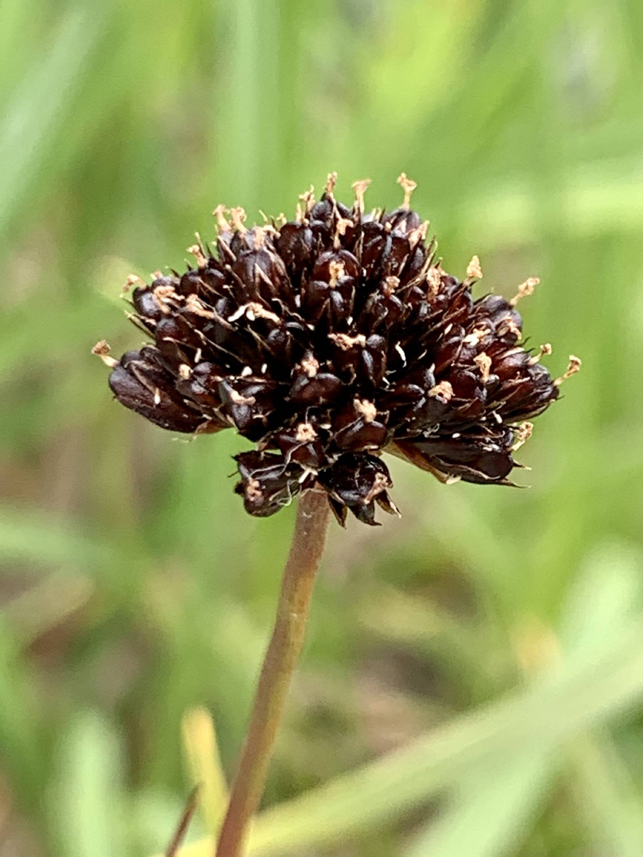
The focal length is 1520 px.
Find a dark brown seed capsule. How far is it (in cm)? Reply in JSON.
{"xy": [334, 355], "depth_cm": 4.5}
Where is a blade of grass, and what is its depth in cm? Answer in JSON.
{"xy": [205, 766], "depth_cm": 6.7}
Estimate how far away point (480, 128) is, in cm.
9.1
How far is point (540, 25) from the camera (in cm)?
8.6
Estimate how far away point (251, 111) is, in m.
0.087
